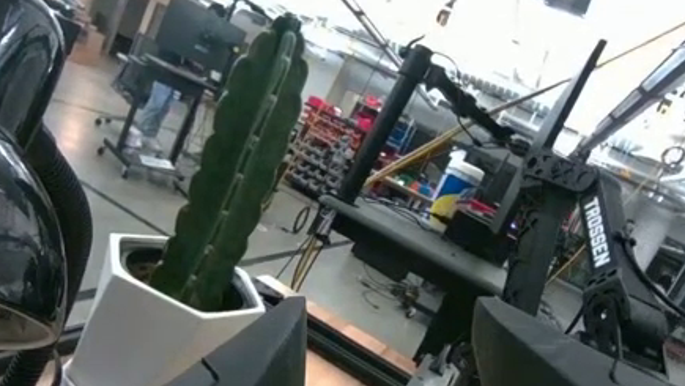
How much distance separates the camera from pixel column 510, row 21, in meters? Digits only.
3.973

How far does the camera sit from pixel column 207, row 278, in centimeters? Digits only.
41.2

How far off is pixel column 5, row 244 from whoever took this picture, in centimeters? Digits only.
19.1

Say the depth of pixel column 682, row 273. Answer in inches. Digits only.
164.8

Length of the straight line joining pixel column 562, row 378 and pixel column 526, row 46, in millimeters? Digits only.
4275

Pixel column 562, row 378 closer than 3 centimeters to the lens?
no

